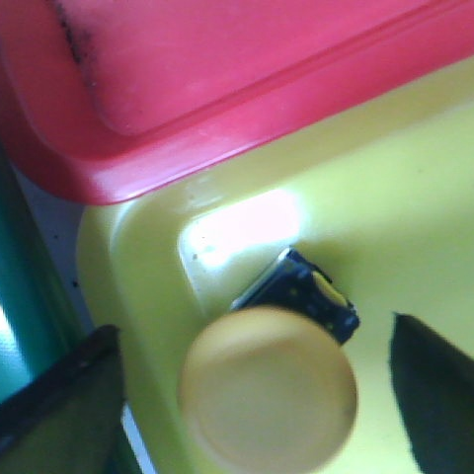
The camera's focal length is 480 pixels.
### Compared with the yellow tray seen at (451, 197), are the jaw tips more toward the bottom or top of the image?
bottom

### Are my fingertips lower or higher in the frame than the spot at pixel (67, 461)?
higher

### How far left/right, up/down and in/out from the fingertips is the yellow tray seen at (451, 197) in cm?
right 6.6 cm, up 2.2 cm, forward 5.8 cm

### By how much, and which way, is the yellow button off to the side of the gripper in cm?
right 0.2 cm

